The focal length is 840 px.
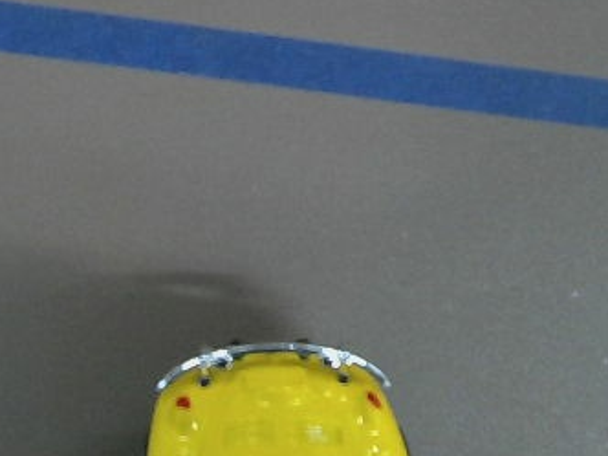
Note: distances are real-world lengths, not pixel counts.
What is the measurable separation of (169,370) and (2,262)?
1.60 inches

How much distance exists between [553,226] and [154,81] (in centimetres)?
8.8

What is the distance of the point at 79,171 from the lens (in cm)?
16.8

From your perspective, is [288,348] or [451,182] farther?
[451,182]

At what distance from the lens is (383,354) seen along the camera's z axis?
0.18 m

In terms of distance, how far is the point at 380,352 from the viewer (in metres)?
0.18

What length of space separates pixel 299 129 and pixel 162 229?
3.5 cm

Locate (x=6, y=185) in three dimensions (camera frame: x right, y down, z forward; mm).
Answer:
(-60, -8, 165)

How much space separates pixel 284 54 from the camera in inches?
6.78

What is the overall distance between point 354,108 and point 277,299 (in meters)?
0.04

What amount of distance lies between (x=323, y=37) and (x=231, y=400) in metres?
0.08

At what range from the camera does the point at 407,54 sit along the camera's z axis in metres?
0.18

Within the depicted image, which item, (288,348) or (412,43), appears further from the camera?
(412,43)

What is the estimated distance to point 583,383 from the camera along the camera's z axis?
18.7 cm

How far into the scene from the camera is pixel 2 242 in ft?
0.55

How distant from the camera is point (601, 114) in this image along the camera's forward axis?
0.18 m

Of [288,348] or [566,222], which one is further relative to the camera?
[566,222]

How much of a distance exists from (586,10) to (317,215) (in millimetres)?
71

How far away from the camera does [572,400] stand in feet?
0.61

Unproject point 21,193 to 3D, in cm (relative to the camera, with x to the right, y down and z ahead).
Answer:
(-5.7, -0.7, 16.6)

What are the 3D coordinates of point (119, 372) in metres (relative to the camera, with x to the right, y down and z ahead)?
(-0.038, 0.030, 0.171)
